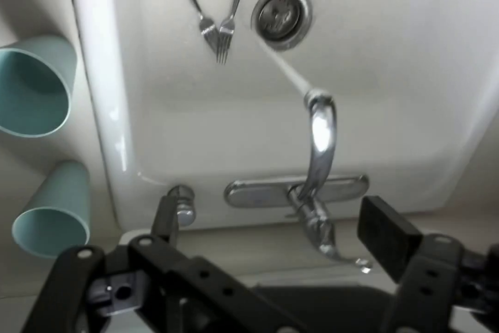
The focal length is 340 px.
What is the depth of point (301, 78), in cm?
67.0
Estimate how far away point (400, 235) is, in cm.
12.7
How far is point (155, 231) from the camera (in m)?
0.125
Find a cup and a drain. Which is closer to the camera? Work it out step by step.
Cup: at (21, 74), depth ≈ 38.5 cm
Drain: at (282, 16), depth ≈ 62.1 cm
Comparison: 38.5 < 62.1
Answer: cup
